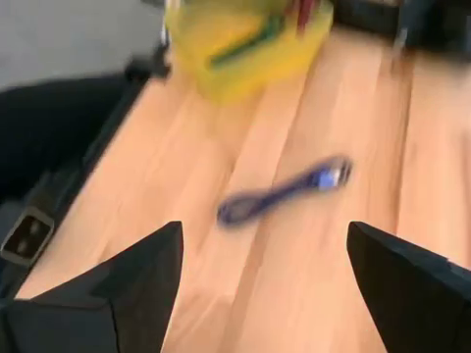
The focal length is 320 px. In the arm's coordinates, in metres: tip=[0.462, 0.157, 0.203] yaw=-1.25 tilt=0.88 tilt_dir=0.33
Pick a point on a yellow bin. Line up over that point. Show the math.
Yellow bin: pixel (210, 25)
Where the gripper would land: (251, 311)
Gap right in the picture ≈ -0.055 m
Gap up in the picture ≈ 0.364 m
Picture right, in the arm's axes = (cos(yaw), sin(yaw)) = (cos(-1.25), sin(-1.25)) = (0.315, -0.949)
Picture up, in the arm's axes = (-sin(yaw), cos(yaw)) = (0.949, 0.315)
Move = gap right * picture right + gap up * picture up = -0.055 * (0.315, -0.949) + 0.364 * (0.949, 0.315) = (0.328, 0.167) m
Goal = tip + move = (0.462, 0.157) + (0.328, 0.167) = (0.790, 0.324) m
Length of the move = sqrt(0.328^2 + 0.167^2) = 0.368 m
Lined up to begin with (within 0.02 m)? 0.368 >= 0.02, so no
